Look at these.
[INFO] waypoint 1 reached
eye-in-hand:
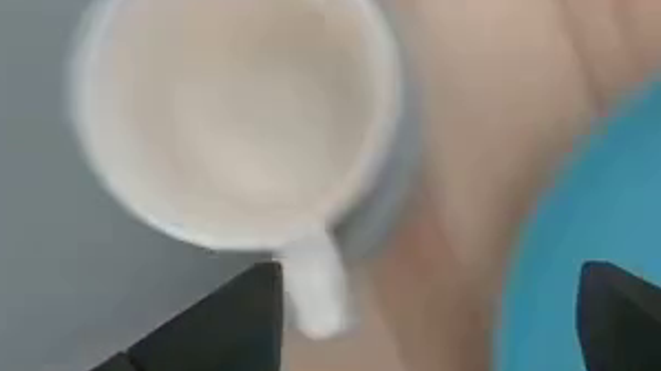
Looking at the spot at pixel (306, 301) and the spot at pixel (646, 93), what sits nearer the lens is the spot at pixel (306, 301).
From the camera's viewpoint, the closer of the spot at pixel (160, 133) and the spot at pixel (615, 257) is the spot at pixel (160, 133).
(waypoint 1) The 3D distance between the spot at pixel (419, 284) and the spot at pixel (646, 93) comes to 12 cm.
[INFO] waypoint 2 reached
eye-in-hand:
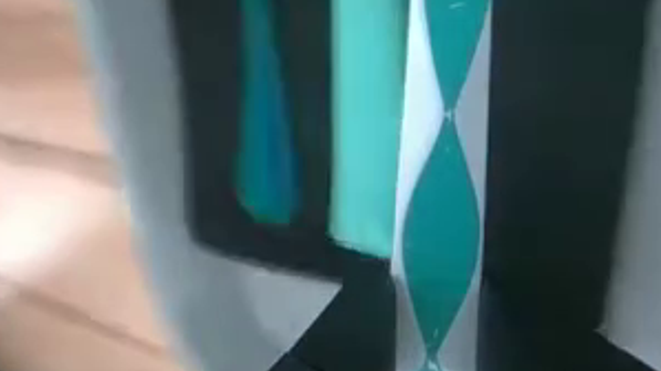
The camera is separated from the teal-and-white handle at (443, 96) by 10 cm.
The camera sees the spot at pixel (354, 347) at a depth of 8 cm.
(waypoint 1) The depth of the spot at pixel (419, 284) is 30 cm.
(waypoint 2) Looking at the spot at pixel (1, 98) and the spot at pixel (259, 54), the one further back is the spot at pixel (1, 98).
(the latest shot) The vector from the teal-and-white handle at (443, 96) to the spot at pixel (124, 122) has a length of 13 cm.
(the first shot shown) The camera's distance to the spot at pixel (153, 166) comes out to 22 cm.
